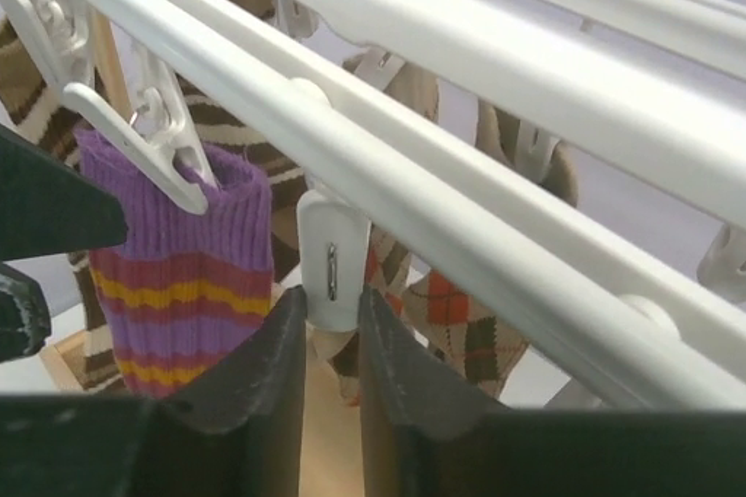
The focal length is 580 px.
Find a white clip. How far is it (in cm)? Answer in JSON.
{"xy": [174, 142], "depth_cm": 15.5}
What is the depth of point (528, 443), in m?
0.033
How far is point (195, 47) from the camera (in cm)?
11.1
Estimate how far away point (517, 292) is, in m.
0.086
